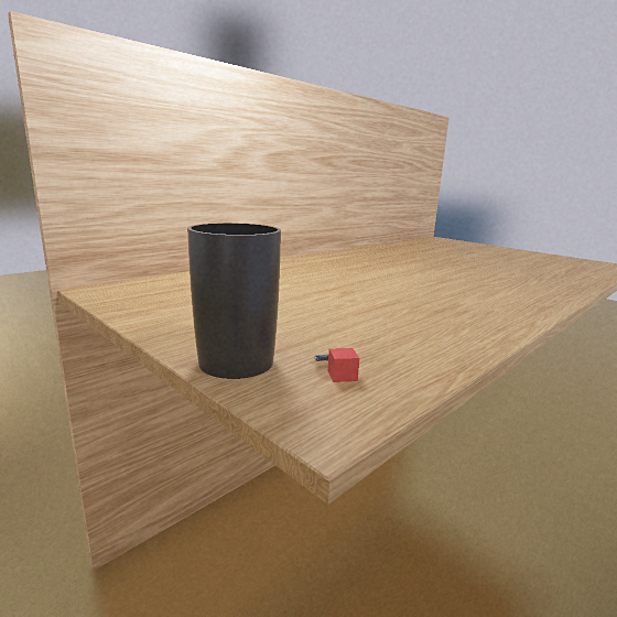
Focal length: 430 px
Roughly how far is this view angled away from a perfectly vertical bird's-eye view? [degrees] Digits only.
72
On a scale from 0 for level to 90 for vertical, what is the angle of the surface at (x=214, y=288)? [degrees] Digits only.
89
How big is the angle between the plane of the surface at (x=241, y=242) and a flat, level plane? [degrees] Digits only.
90
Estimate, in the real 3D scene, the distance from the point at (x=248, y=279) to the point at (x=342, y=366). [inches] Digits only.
6.7
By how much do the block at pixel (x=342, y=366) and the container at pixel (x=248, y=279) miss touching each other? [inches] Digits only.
3.1
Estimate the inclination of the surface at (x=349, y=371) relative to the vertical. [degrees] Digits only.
0
